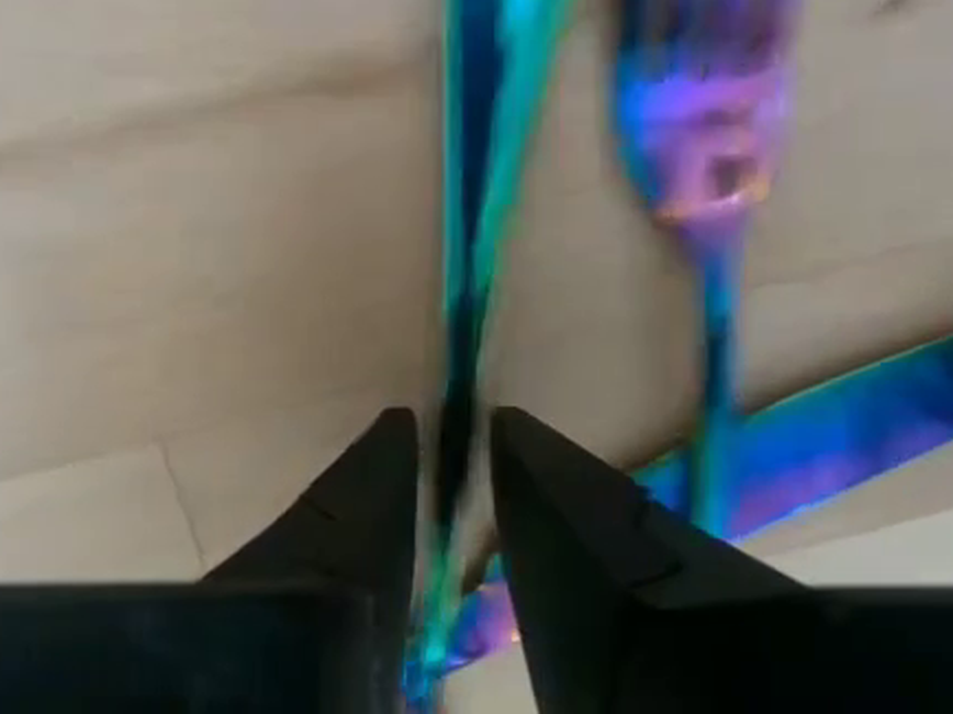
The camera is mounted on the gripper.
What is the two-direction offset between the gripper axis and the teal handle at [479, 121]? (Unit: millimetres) Move the gripper 2 mm right and 48 mm up.
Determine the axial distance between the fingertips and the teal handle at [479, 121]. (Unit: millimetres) The teal handle at [479, 121] is 10 mm ahead.
